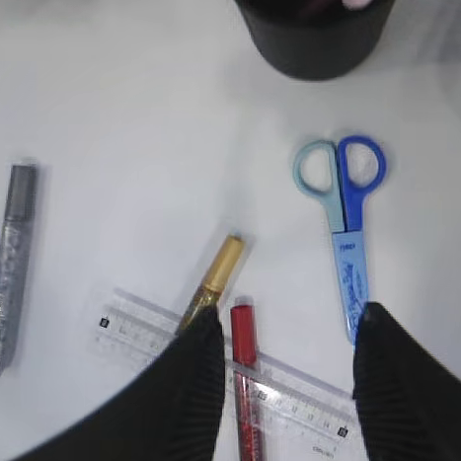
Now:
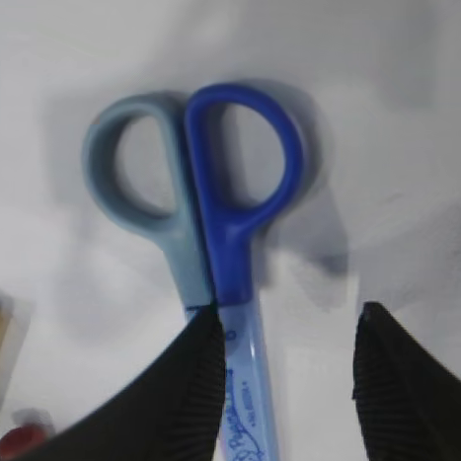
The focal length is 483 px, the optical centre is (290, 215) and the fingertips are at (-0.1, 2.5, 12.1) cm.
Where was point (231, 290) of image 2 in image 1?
[353, 224]
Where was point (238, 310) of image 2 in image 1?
[355, 234]
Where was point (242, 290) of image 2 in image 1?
[357, 224]
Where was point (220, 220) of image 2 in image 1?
[351, 190]
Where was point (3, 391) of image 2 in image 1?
[232, 284]
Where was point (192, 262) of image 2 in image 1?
[337, 211]
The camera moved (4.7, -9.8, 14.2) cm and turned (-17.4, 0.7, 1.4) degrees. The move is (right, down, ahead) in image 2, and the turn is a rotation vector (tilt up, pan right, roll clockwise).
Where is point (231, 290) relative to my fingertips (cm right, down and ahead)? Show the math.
Same point in image 1: (353, 224)
Lens distortion: small
With the camera's turn undone = (353, 224) rotated by (17.4, -0.7, -1.4) degrees = (348, 72)
Parallax in y = 72 - 290 = -218 px
Pixels from centre = 72 - 215 = -143 px
Depth = (focal length * move down - pixels from centre * move ahead) / parallax = (483 * (-9.8) - (-143) * 14.2) / (-218) = (-4733.4 - (-2030.6)) / (-218) = -2702.8 / (-218) = 12.4 cm
Right of the camera = (x - centre x) * depth / focal length = (231 - 290) * 12.4 / 483 = -1.5 cm
Down from the camera = (y - centre y) * depth / focal length = (290 - 215) * 12.4 / 483 = 1.9 cm
From the fingertips = (right, down, depth) - fingertips = (-1.5, 1.9, 12.4) - (-0.1, 2.5, 12.1) = (-1.4, -0.6, 0.3) cm
If I closed now, would that point be between the fingertips? maybe
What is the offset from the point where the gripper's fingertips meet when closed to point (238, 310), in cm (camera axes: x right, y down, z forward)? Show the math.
Same point in image 1: (355, 234)
Lens distortion: small
With the camera's turn undone = (355, 234) rotated by (17.4, -0.7, -1.4) degrees = (350, 83)
Parallax in y = 83 - 310 = -227 px
Pixels from centre = 83 - 215 = -132 px
Depth = (focal length * move down - pixels from centre * move ahead) / parallax = (483 * (-9.8) - (-132) * 14.2) / (-227) = (-4733.4 - (-1874.4)) / (-227) = -2859 / (-227) = 12.6 cm
Right of the camera = (x - centre x) * depth / focal length = (238 - 290) * 12.6 / 483 = -1.4 cm
Down from the camera = (y - centre y) * depth / focal length = (310 - 215) * 12.6 / 483 = 2.5 cm
From the fingertips = (right, down, depth) - fingertips = (-1.4, 2.5, 12.6) - (-0.1, 2.5, 12.1) = (-1.3, 0.0, 0.5) cm
If I closed now, would that point be between the fingertips? maybe
